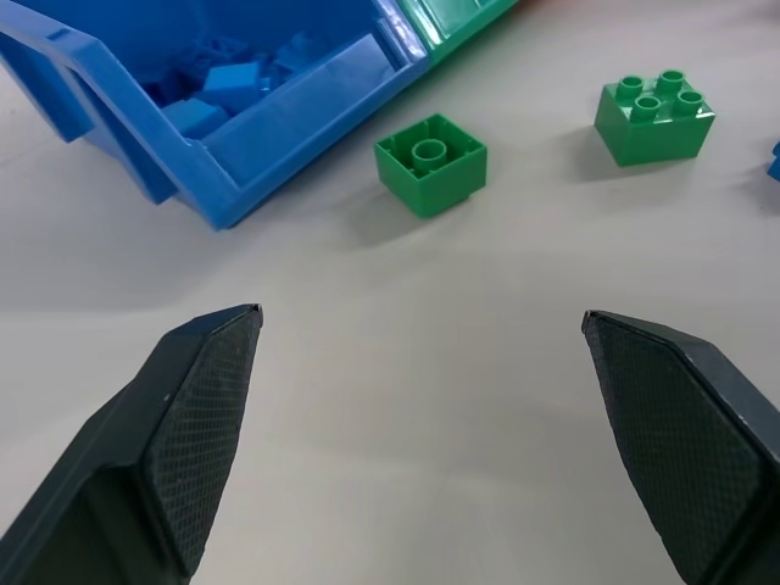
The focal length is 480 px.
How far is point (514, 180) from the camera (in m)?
0.20
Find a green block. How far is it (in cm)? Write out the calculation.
Pixel: (432, 163)
Opposite edges: (388, 187), (479, 142)
Size in the image = sqrt((479 - 388)**2 + (187 - 142)**2) = 102 px
Actual size ~ 4.0 cm
Distance from the camera = focal length * actual size / size in the image = 480 * 4.0 / 102 = 18.8 cm
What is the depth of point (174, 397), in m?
0.06
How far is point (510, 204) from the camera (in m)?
0.19
